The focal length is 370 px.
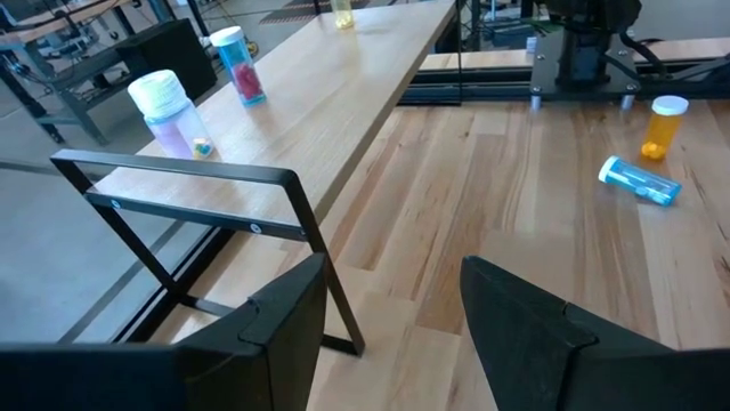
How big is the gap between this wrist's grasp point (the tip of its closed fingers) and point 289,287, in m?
0.04

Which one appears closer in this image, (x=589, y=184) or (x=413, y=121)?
(x=589, y=184)

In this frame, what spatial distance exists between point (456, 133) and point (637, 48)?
245 millimetres

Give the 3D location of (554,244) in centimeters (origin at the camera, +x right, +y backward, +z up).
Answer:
(16.9, -33.1, -3.3)

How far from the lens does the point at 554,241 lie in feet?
1.10

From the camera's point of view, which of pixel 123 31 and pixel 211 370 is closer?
pixel 211 370

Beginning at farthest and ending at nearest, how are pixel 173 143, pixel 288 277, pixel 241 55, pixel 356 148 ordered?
1. pixel 241 55
2. pixel 173 143
3. pixel 356 148
4. pixel 288 277

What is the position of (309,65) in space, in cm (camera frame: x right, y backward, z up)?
(-5.9, -37.8, 14.7)

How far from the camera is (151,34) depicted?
9.400 feet

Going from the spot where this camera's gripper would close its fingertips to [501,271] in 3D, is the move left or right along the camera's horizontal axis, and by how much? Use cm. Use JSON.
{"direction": "right", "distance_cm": 2.4}

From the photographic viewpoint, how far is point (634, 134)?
421mm

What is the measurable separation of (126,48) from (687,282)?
348.9cm

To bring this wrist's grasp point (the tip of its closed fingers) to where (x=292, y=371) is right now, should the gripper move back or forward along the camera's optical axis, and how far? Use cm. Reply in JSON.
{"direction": "back", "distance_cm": 3.9}

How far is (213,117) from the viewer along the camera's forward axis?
1.073ft

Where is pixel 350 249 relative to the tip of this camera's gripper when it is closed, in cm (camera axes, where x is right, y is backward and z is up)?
(-2.7, -26.9, -2.2)

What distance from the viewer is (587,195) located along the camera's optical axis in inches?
14.41

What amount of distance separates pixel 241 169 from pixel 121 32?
4.18m

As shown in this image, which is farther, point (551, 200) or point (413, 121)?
point (413, 121)

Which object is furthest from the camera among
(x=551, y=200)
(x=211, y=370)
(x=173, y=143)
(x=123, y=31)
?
(x=123, y=31)

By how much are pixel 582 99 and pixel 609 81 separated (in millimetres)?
37

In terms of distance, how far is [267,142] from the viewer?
0.28 meters

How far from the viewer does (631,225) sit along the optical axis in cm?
33.0

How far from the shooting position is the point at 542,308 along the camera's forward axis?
0.07 metres

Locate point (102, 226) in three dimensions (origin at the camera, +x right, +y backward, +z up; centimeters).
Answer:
(-148.1, -204.3, -10.0)

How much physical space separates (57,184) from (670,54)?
3.28m

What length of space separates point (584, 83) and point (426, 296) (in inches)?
14.48

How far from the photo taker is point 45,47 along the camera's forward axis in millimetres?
2802
